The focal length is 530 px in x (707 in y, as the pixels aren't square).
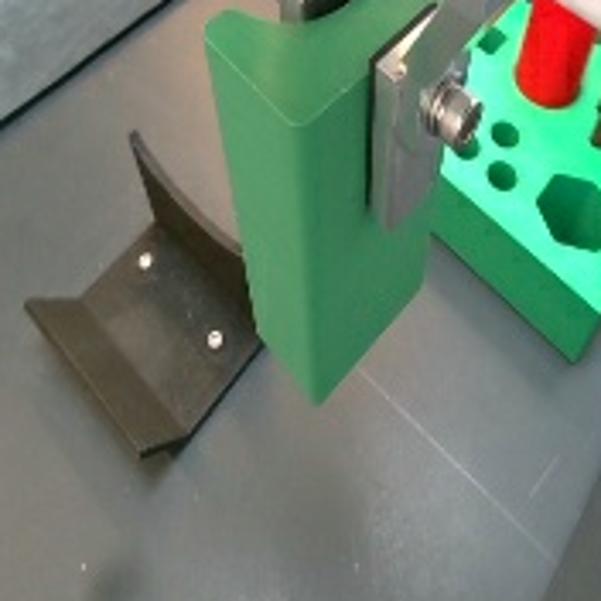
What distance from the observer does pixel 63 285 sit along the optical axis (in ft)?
1.330

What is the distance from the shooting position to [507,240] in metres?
0.346

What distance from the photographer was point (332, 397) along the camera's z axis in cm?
35.5

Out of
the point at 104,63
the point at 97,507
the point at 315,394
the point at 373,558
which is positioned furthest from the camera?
the point at 104,63

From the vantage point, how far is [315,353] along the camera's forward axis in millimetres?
168

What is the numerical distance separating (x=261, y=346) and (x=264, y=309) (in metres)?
0.195

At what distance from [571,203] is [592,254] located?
0.174 ft

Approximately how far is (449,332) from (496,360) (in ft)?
0.115

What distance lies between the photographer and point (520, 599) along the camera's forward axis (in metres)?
0.299

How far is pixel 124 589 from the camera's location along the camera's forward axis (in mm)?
316

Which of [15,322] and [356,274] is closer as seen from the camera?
[356,274]

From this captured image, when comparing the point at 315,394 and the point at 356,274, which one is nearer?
the point at 356,274

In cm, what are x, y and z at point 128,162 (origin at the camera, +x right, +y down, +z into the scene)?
(-14.4, -8.8, 45.4)

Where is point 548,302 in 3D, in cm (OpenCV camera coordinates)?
(16.5, 0.1, 34.4)

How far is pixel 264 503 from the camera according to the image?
0.331m

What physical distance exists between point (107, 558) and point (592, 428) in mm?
306

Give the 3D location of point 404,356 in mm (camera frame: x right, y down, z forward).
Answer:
(72, 29, 365)

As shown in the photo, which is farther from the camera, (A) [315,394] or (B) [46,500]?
(B) [46,500]

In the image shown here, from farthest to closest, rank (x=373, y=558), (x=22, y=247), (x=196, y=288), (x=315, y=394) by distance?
(x=22, y=247) > (x=196, y=288) > (x=373, y=558) > (x=315, y=394)

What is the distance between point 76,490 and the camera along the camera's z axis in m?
0.341

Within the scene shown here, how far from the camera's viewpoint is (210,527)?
327 millimetres

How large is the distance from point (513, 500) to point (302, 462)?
131mm

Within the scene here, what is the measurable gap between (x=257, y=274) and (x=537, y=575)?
0.237 metres
